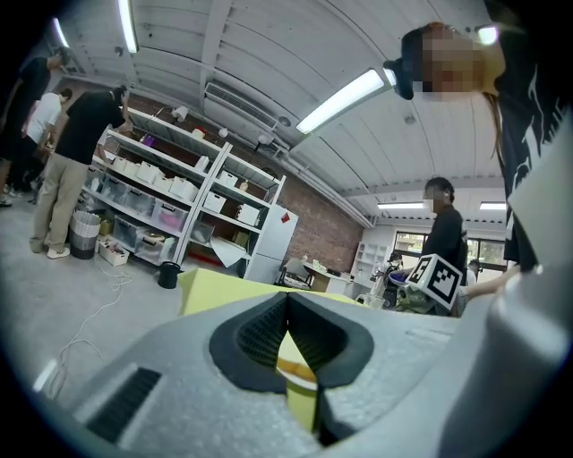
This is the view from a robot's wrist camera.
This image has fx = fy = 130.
shallower of the point at (198, 242) and the point at (352, 267) - The point at (198, 242)
point-to-point distance the point at (236, 148)–the point at (263, 106) - 0.91 meters
estimated depth of the point at (324, 102) - 1.15 meters
the point at (263, 106) camera distance - 1.77 meters
greater camera distance (the point at (236, 148), the point at (348, 192)) - The point at (348, 192)
direct distance the point at (198, 242)–the point at (324, 102) - 2.23 meters
